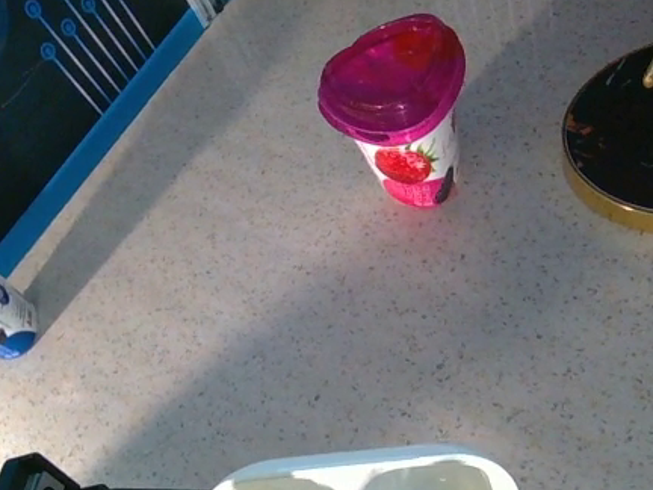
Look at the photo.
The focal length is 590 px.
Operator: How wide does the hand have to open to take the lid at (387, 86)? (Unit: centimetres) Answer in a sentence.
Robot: I'd estimate 9cm.
